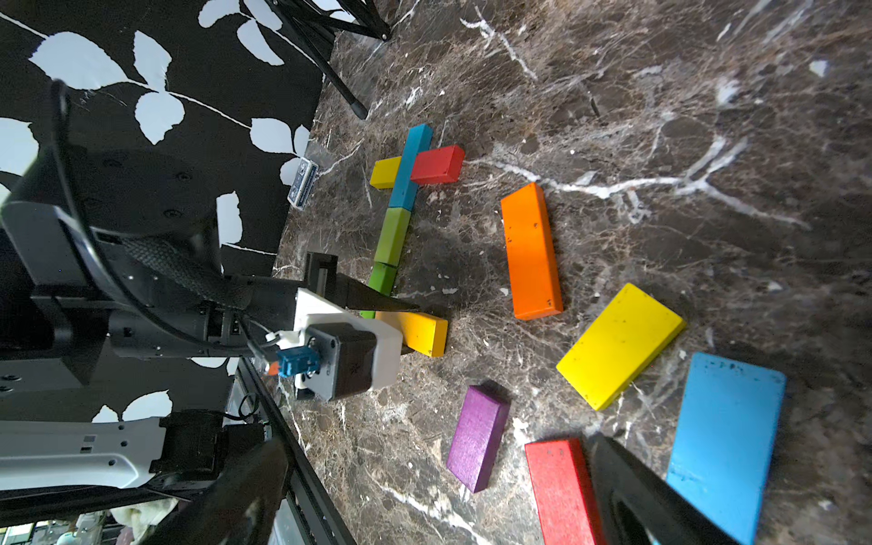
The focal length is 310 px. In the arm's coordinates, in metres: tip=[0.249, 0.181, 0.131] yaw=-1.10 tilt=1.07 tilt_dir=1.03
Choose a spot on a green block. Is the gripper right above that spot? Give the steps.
Green block: pixel (395, 225)
Going straight down, the gripper lands at: (574, 435)
Error right in the image ≈ -0.162 m
Error up in the image ≈ 0.187 m
Image right, in the arm's axes = (cos(yaw), sin(yaw)) = (cos(-1.10), sin(-1.10)) = (0.454, -0.891)
Image up, in the arm's axes = (-sin(yaw), cos(yaw)) = (0.891, 0.454)
Move = error right × image right + error up × image up = -0.162 × (0.454, -0.891) + 0.187 × (0.891, 0.454) = (0.093, 0.229) m
Target = tip + move = (0.249, 0.181) + (0.093, 0.229) = (0.342, 0.410) m
Length of the move = √(0.093² + 0.229²) = 0.247 m
Lined up (within 0.02 m)? 0.247 ≥ 0.02, so no
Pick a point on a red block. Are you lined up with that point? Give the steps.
Red block: pixel (555, 458)
Going straight down, the gripper lands at: (574, 435)
Error right in the image ≈ -0.013 m
Error up in the image ≈ -0.012 m
Image right, in the arm's axes = (cos(yaw), sin(yaw)) = (cos(-1.10), sin(-1.10)) = (0.454, -0.891)
Image up, in the arm's axes = (-sin(yaw), cos(yaw)) = (0.891, 0.454)
Move = error right × image right + error up × image up = -0.013 × (0.454, -0.891) + (-0.012) × (0.891, 0.454) = (-0.017, 0.006) m
Target = tip + move = (0.249, 0.181) + (-0.017, 0.006) = (0.232, 0.187) m
Length of the move = √((-0.017)² + 0.006²) = 0.018 m
Lined up (within 0.02 m)? 0.018 < 0.02, so yes
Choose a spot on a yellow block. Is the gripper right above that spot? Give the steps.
Yellow block: pixel (637, 326)
Going straight down, the gripper lands at: (574, 435)
Error right in the image ≈ 0.041 m
Error up in the image ≈ 0.050 m
Image right, in the arm's axes = (cos(yaw), sin(yaw)) = (cos(-1.10), sin(-1.10)) = (0.454, -0.891)
Image up, in the arm's axes = (-sin(yaw), cos(yaw)) = (0.891, 0.454)
Move = error right × image right + error up × image up = 0.041 × (0.454, -0.891) + 0.050 × (0.891, 0.454) = (0.063, -0.014) m
Target = tip + move = (0.249, 0.181) + (0.063, -0.014) = (0.312, 0.167) m
Length of the move = √(0.063² + (-0.014)²) = 0.065 m
Lined up (within 0.02 m)? 0.065 ≥ 0.02, so no
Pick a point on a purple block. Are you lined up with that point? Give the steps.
Purple block: pixel (477, 434)
Going straight down, the gripper lands at: (574, 435)
Error right in the image ≈ -0.067 m
Error up in the image ≈ -0.003 m
Image right, in the arm's axes = (cos(yaw), sin(yaw)) = (cos(-1.10), sin(-1.10)) = (0.454, -0.891)
Image up, in the arm's axes = (-sin(yaw), cos(yaw)) = (0.891, 0.454)
Move = error right × image right + error up × image up = -0.067 × (0.454, -0.891) + (-0.003) × (0.891, 0.454) = (-0.033, 0.058) m
Target = tip + move = (0.249, 0.181) + (-0.033, 0.058) = (0.216, 0.239) m
Length of the move = √((-0.033)² + 0.058²) = 0.067 m
Lined up (within 0.02 m)? 0.067 ≥ 0.02, so no
